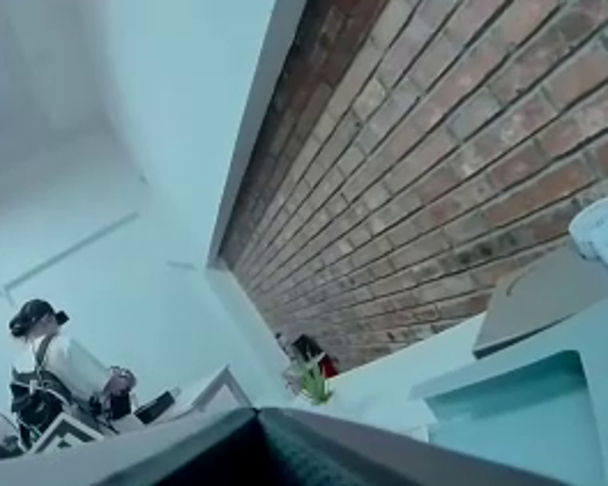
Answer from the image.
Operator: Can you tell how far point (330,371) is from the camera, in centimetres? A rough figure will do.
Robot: 171 cm
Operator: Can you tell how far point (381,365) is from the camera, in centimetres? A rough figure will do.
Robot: 62 cm
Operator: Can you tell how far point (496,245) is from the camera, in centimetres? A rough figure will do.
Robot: 66 cm
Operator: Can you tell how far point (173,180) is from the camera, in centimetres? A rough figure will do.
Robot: 189 cm
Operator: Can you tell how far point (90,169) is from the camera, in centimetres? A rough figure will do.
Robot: 254 cm
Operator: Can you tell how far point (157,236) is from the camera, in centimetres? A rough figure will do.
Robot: 255 cm
